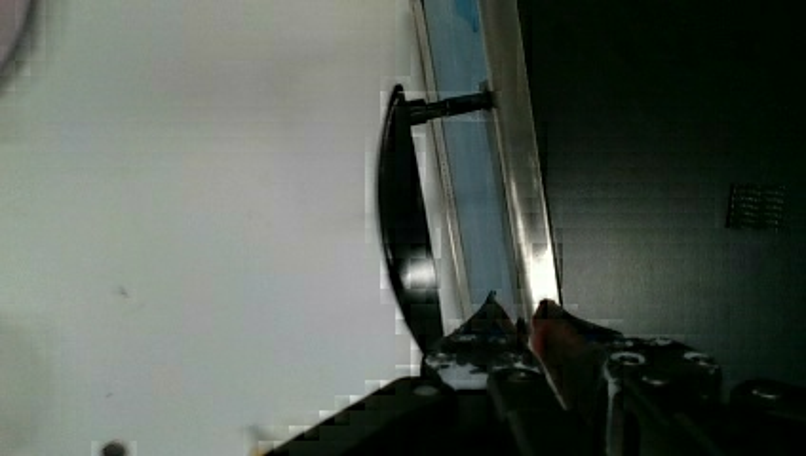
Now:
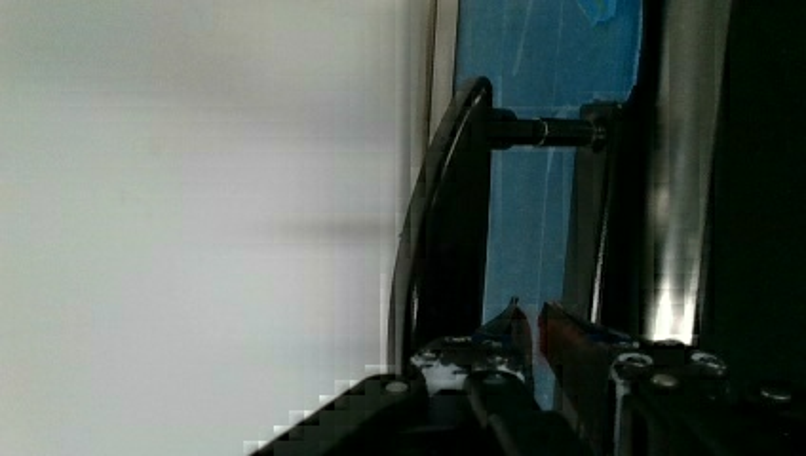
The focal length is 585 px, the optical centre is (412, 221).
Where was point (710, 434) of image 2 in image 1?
on the gripper
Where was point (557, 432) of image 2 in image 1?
on the gripper
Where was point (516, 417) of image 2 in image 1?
on the gripper
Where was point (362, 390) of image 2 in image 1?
on the gripper
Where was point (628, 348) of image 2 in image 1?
on the gripper
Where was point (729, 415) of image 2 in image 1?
on the gripper
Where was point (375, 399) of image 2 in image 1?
on the gripper
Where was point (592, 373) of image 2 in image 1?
on the gripper
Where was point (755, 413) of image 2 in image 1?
on the gripper
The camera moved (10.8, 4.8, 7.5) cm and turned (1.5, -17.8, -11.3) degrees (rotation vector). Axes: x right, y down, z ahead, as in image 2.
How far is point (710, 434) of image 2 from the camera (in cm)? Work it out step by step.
Match in image 1: it moves with the camera, so can't triangulate
Depth ≈ 8.1 cm
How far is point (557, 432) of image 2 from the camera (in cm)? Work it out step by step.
Match in image 1: it moves with the camera, so can't triangulate
Depth ≈ 8.4 cm
